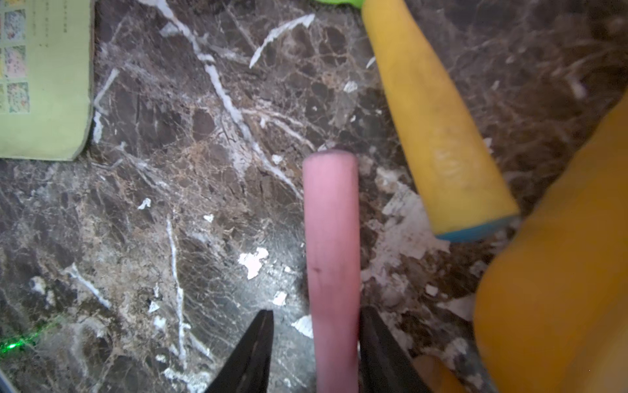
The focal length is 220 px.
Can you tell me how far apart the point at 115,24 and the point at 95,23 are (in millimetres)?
17

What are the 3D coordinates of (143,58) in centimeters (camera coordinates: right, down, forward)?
(-10.6, -8.2, 13.9)

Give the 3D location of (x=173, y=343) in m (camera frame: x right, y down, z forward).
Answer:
(-0.086, 0.085, 0.137)

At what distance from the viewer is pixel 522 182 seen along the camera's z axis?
9.7cm

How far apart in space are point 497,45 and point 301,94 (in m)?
0.091

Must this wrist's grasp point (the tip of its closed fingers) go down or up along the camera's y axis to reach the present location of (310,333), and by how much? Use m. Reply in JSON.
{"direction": "down", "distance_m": 0.018}

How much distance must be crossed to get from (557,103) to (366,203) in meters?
0.089

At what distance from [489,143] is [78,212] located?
9.87 inches

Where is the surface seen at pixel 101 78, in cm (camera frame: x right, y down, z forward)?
(-14.0, -7.4, 14.7)

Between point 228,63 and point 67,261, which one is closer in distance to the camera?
point 228,63

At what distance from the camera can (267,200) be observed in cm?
12.3

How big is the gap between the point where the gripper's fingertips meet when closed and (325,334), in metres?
0.012

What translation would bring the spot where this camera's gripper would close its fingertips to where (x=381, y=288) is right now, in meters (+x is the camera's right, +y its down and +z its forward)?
(0.035, -0.008, 0.015)

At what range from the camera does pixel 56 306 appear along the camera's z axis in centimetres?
15.9

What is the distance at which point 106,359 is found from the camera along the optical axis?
149 mm

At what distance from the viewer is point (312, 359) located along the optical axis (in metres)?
0.118

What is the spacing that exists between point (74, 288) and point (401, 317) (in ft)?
0.712

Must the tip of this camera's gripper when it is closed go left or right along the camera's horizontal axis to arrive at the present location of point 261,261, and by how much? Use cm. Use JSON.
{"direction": "left", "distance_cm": 2.9}

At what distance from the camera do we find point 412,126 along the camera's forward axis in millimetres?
81

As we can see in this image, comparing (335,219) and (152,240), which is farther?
(152,240)

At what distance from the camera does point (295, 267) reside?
11.9 centimetres

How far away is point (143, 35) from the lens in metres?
0.139

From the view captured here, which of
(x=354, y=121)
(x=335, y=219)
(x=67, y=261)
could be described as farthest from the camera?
(x=67, y=261)

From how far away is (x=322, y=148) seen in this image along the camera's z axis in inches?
4.54

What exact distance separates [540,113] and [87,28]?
0.262 m

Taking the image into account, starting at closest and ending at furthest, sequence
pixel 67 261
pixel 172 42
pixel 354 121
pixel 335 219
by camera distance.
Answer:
pixel 335 219 < pixel 354 121 < pixel 172 42 < pixel 67 261
